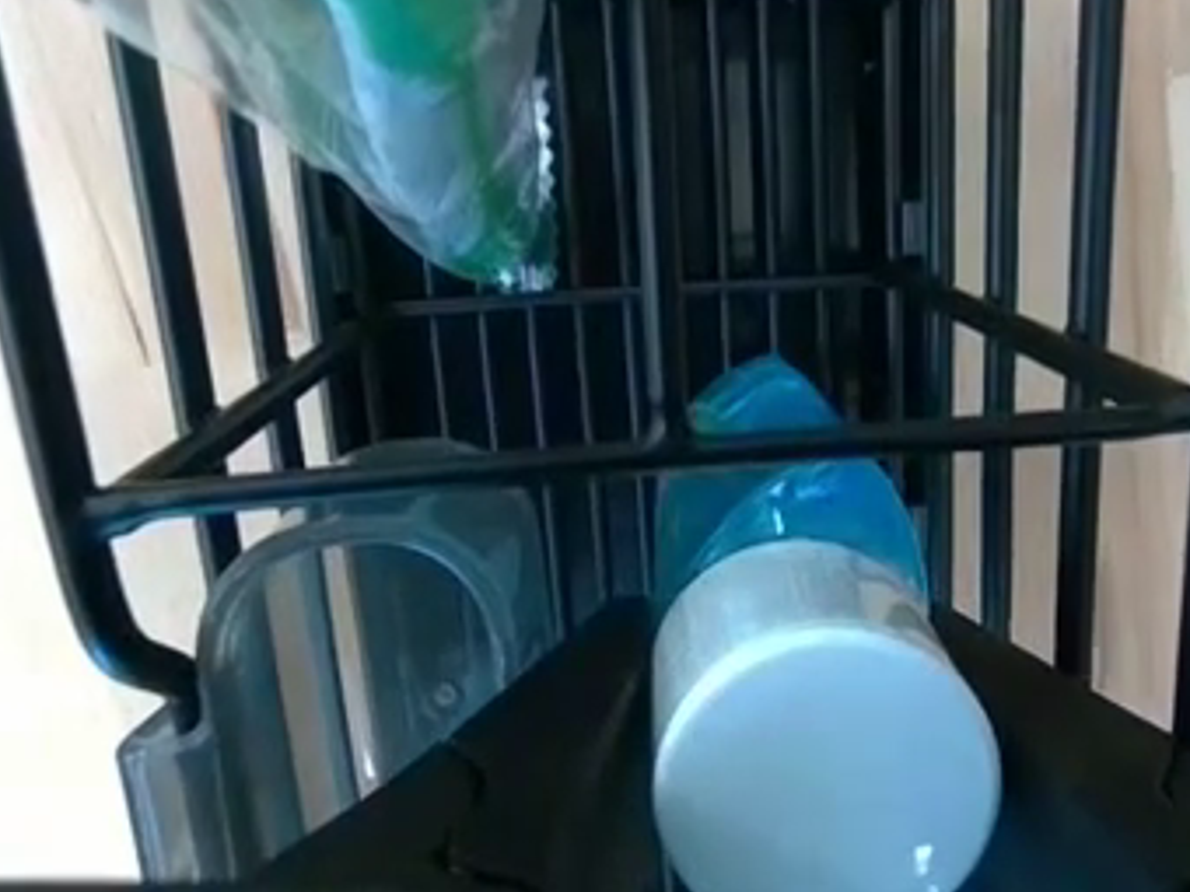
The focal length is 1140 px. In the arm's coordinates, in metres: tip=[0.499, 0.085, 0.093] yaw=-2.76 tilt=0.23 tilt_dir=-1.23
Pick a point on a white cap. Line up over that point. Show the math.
White cap: at (817, 753)
Spot straight below the gripper: (781, 673)
Offset right in the picture ≈ 0.000 m
Offset up in the picture ≈ 0.004 m
Picture right, in the arm's axes = (cos(yaw), sin(yaw)) = (cos(-2.76), sin(-2.76)) = (-0.928, -0.372)
Picture up, in the arm's axes = (-sin(yaw), cos(yaw)) = (0.372, -0.928)
Move = offset right · picture right + offset up · picture up = 0.000 · (-0.928, -0.372) + 0.004 · (0.372, -0.928) = (0.001, -0.004) m
New position = tip + move = (0.499, 0.085) + (0.001, -0.004) = (0.500, 0.081) m
Length of the move = √(0.001² + (-0.004)²) = 0.004 m
Already lined up (within 0.02 m)? 0.004 < 0.02, so yes
